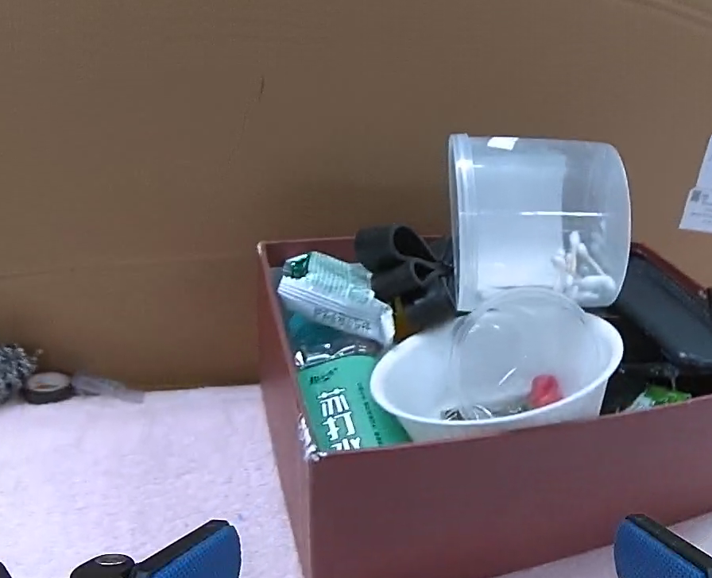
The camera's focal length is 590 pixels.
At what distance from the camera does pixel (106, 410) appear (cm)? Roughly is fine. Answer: about 38 centimeters
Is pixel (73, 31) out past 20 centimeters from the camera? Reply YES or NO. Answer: YES
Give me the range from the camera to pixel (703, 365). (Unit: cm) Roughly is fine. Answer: about 27 centimeters
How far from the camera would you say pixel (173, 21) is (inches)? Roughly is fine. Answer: about 13 inches
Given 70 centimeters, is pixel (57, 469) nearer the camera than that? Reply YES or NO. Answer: YES
